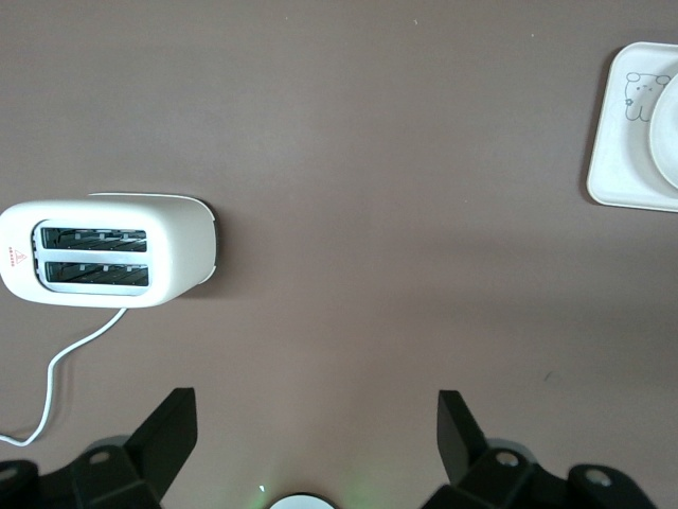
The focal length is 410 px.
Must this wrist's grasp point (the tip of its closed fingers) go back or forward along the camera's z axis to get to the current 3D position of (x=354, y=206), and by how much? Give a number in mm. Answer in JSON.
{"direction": "forward", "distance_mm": 456}

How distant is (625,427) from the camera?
0.67m

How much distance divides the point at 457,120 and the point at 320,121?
19.8cm

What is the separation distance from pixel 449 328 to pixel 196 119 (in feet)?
1.64

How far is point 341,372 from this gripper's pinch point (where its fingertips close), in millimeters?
521

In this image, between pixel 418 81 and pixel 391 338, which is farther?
pixel 391 338

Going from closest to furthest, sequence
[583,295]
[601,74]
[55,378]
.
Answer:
[601,74], [583,295], [55,378]

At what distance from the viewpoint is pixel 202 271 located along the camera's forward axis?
59.1 cm

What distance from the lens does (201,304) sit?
0.66 metres

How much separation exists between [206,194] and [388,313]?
336 millimetres

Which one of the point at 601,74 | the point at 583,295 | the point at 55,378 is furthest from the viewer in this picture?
the point at 55,378

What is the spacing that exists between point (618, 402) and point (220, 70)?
2.648ft

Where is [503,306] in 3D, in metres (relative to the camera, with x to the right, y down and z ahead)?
(0.252, 0.075, 0.640)

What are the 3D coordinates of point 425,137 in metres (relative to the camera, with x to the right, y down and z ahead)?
(0.121, -0.178, 0.598)

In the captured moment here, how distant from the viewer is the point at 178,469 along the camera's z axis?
0.14 m

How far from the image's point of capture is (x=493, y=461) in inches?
4.10

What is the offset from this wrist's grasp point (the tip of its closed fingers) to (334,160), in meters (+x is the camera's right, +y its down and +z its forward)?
(-0.002, -0.208, 0.445)

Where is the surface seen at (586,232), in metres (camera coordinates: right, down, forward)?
(0.368, -0.040, 0.614)

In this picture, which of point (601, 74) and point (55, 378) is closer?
point (601, 74)

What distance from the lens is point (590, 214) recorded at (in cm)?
60.9

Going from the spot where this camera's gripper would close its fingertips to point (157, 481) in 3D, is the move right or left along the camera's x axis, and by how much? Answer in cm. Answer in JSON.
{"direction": "left", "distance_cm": 4.7}

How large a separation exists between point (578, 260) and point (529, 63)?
0.30 m

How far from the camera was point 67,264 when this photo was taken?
0.53 metres

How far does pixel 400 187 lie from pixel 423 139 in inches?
2.97

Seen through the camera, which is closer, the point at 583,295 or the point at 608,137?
the point at 608,137

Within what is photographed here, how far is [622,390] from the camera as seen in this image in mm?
658

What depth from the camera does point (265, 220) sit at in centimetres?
62.9
